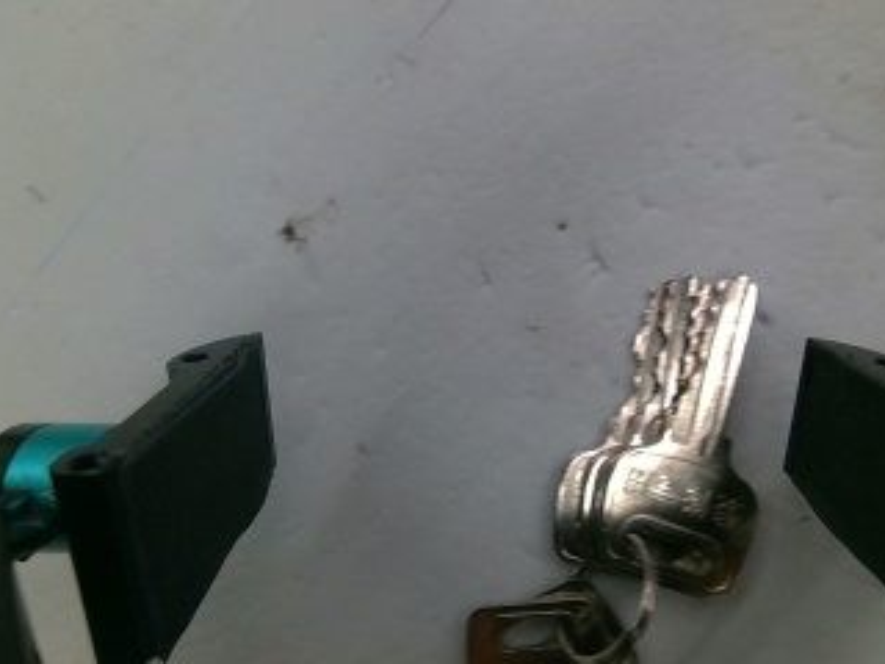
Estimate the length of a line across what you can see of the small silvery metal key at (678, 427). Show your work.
Physical size: about 5.4 cm
Edges: (639, 571), (720, 280)
Size in pixels = sqrt((720 - 639)^2 + (571 - 280)^2) = 302 px
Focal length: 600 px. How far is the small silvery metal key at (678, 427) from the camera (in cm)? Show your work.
Distance from the camera = focal length * physical size / size in pixels = 600 * 5.4 / 302 = 10.7 cm
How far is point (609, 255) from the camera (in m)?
0.113
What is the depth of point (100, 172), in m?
0.127
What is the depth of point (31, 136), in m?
0.130
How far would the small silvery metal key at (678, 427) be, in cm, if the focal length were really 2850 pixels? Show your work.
Distance from the camera = focal length * physical size / size in pixels = 2850 * 5.4 / 302 = 51.0 cm
